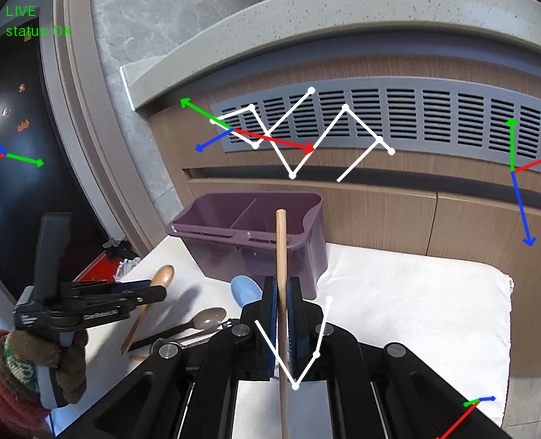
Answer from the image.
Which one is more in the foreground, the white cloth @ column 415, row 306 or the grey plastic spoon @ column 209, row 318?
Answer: The white cloth is closer to the camera.
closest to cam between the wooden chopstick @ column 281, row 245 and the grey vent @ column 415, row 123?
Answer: The closer one is the wooden chopstick.
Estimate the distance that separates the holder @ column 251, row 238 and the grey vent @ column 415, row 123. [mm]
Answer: That's roughly 201 millimetres.
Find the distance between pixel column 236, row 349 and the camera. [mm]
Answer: Maybe 70 millimetres.
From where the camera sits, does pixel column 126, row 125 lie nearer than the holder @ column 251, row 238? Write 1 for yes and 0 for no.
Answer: 0
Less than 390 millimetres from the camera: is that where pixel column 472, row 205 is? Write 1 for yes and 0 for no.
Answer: 1
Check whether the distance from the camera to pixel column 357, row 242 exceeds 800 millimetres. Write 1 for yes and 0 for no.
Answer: 0
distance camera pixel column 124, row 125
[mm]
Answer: About 374 millimetres.
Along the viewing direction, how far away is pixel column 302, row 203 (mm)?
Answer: It's roughly 275 millimetres from the lens.
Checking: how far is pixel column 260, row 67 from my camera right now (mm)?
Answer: 242 millimetres, roughly.
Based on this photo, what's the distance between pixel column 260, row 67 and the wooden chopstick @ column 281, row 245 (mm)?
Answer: They're about 229 millimetres apart.
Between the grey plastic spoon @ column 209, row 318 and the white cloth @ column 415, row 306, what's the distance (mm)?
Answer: ~251 millimetres
